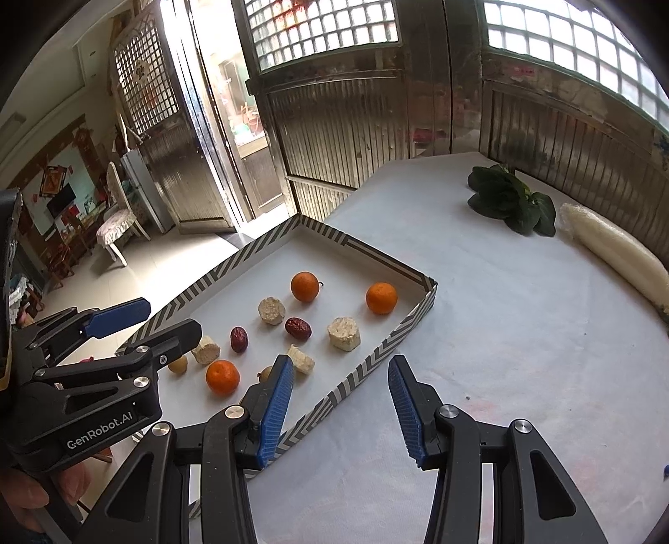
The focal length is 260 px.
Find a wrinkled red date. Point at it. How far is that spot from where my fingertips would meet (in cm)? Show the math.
Where the fingertips would meet: pixel (338, 367), depth ≈ 12.9 cm
Wrinkled red date: pixel (298, 327), depth ≈ 25.1 cm
Ahead = object depth - fingertip depth = 25.1 - 12.9 = 12.2 cm
Right of the fingertips ≈ -3.8 cm
Down from the fingertips ≈ -0.6 cm
Distance = √(ahead² + right² + down²) = √(12.2² + (-3.8)² + (-0.6)²) = 12.8 cm
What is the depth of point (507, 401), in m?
0.179
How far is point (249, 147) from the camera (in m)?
1.626
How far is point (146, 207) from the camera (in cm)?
196.5
